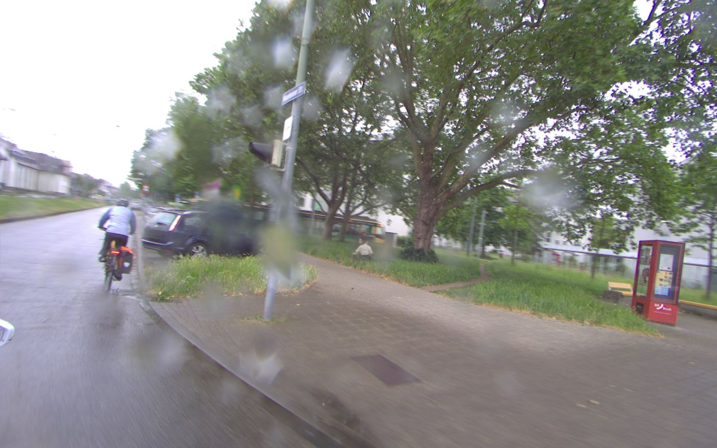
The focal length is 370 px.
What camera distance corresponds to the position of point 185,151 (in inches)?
1301

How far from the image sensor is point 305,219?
47287 millimetres

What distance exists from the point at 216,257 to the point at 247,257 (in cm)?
87

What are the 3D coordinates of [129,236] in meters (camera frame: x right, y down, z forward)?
(-4.24, 0.04, 6.78)

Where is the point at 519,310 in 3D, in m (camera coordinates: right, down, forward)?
(3.93, 1.80, 9.09)

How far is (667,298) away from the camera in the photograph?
10163mm

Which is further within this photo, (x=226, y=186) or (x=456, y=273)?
(x=226, y=186)

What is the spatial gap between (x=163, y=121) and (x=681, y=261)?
41749 mm

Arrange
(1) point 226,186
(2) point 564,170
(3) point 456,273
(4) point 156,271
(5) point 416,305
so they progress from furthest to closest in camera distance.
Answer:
(1) point 226,186 > (2) point 564,170 > (3) point 456,273 > (5) point 416,305 > (4) point 156,271

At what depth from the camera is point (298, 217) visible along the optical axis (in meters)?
47.5

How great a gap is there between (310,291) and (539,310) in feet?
18.7

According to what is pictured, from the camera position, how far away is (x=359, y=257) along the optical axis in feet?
49.2

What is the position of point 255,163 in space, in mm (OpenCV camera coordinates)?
(-7945, -5153, 27974)

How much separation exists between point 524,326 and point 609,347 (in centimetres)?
147

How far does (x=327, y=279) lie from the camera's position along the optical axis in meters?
10.9

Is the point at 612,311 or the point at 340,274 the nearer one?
the point at 612,311

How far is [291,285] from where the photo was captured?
27.7ft

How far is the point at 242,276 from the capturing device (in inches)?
326

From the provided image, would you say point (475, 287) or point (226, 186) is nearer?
point (475, 287)

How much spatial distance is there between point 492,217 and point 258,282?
49033mm

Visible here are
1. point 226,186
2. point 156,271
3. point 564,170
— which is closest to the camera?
point 156,271

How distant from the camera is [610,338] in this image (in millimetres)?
7473

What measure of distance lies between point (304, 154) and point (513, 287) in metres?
14.7
